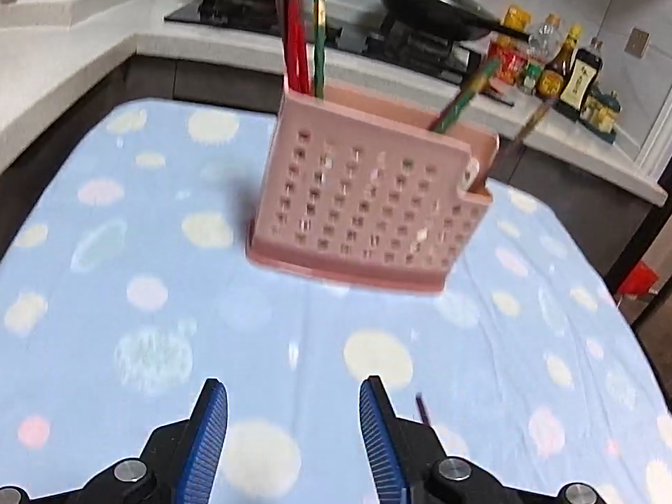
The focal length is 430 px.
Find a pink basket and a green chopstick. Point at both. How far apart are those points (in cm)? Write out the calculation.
Pink basket: at (362, 200), depth ~ 31.1 cm
Green chopstick: at (319, 26), depth ~ 28.6 cm
Gap in the image plane ~ 13.5 cm
Depth gap = 31.1 - 28.6 = 2.5 cm
Straight-line distance = sqrt(gap in the image plane**2 + depth gap**2) = sqrt(13.5**2 + 2.5**2) = 13.7 cm
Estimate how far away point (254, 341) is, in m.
0.295
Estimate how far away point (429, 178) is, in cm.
29.7
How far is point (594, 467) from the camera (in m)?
0.270
